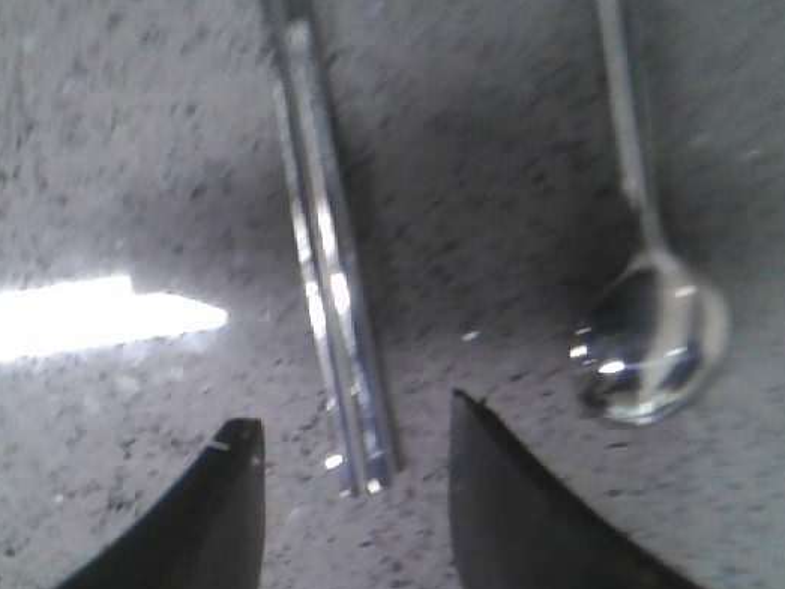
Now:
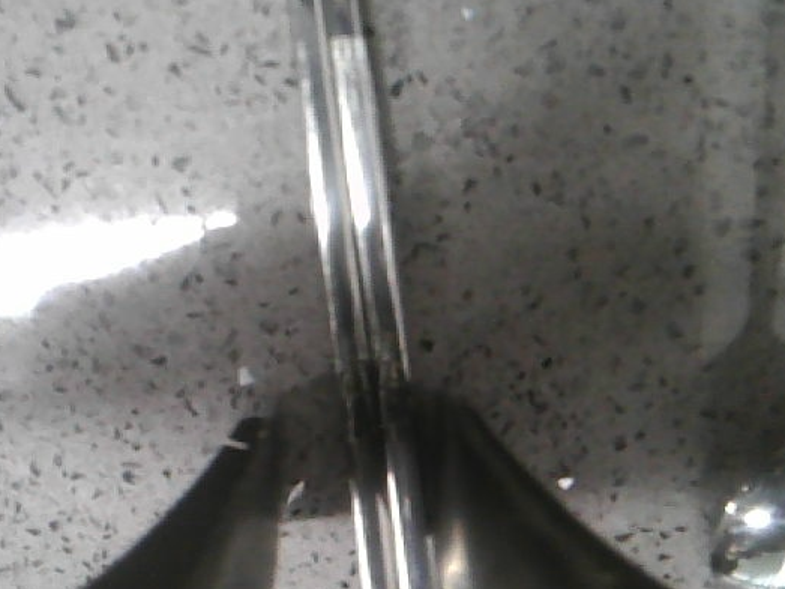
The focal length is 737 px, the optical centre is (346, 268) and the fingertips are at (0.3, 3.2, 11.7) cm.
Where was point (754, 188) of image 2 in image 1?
[576, 120]
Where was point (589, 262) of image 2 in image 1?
[469, 173]
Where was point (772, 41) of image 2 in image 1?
[575, 22]
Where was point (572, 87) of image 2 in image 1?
[446, 56]
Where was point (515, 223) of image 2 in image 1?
[417, 147]
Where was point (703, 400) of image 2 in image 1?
[559, 271]
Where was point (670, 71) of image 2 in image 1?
[509, 42]
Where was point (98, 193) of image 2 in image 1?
[136, 130]
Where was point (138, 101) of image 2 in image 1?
[162, 68]
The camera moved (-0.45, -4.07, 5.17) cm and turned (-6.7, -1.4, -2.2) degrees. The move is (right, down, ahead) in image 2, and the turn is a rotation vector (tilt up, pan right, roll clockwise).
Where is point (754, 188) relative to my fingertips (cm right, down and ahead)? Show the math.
In image 1: (576, 120)
Lens distortion: small
With the camera's turn undone = (576, 120) rotated by (6.7, 1.4, 2.2) degrees = (611, 36)
Parallax in y = 36 - 188 = -152 px
Pixels from centre = 36 - 268 = -232 px
Depth = (focal length * move down - pixels from centre * move ahead) / parallax = (737 * (-4.07) - (-232) * 5.17) / (-152) = (-2999.59 - (-1199.44)) / (-152) = -1800.15 / (-152) = 11.8 cm
Right of the camera = (x - centre x) * depth / focal length = (754 - 346) * 11.8 / 737 = 6.5 cm
Down from the camera = (y - centre y) * depth / focal length = (188 - 268) * 11.8 / 737 = -1.3 cm
Offset = (right, down, depth) - fingertips = (6.5, -1.3, 11.8) - (0.3, 3.2, 11.7) = (6.2, -4.5, 0.1) cm
Is that point where the fingertips would close? no
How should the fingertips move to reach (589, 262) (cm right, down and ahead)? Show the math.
In image 1: (469, 173)
Lens distortion: small
With the camera's turn undone = (469, 173) rotated by (6.7, 1.4, 2.2) degrees = (496, 88)
Parallax in y = 88 - 262 = -174 px
Pixels from centre = 88 - 268 = -180 px
Depth = (focal length * move down - pixels from centre * move ahead) / parallax = (737 * (-4.07) - (-180) * 5.17) / (-174) = (-2999.59 - (-930.6)) / (-174) = -2068.99 / (-174) = 11.9 cm
Right of the camera = (x - centre x) * depth / focal length = (589 - 346) * 11.9 / 737 = 3.9 cm
Down from the camera = (y - centre y) * depth / focal length = (262 - 268) * 11.9 / 737 = -0.1 cm
Offset = (right, down, depth) - fingertips = (3.9, -0.1, 11.9) - (0.3, 3.2, 11.7) = (3.6, -3.3, 0.2) cm
Is that point where the fingertips would close? no
